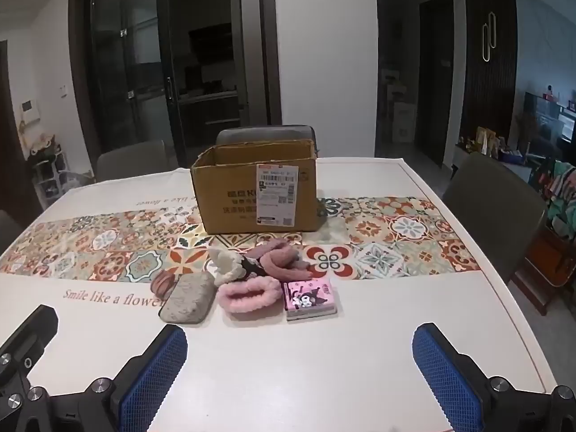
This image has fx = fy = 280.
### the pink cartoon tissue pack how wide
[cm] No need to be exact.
For the pink cartoon tissue pack, the width is 7 cm.

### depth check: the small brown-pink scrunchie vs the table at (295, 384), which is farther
Between the small brown-pink scrunchie and the table, the more distant from the lens is the small brown-pink scrunchie.

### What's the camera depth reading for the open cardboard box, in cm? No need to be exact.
The open cardboard box is at a depth of 49 cm.

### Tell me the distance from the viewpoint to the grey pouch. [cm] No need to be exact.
In this image, the depth of the grey pouch is roughly 39 cm.

